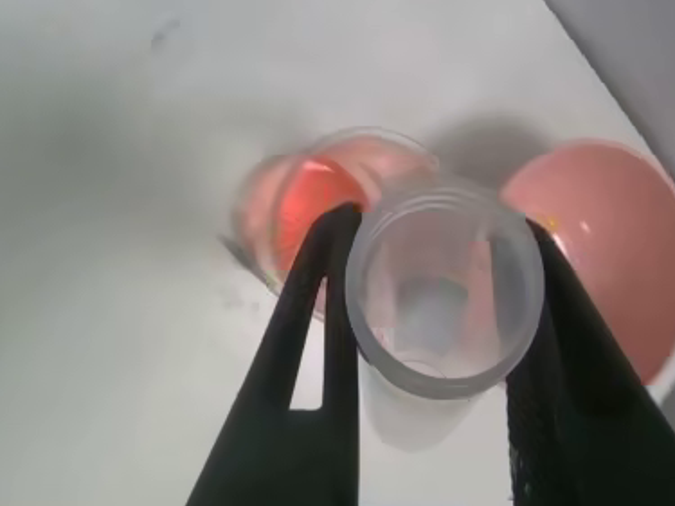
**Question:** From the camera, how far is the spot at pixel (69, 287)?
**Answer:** Approx. 29.6 cm.

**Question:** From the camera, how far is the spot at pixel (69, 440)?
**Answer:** Approx. 30.1 cm.

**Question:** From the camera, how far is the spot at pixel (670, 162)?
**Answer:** Approx. 39.5 cm.

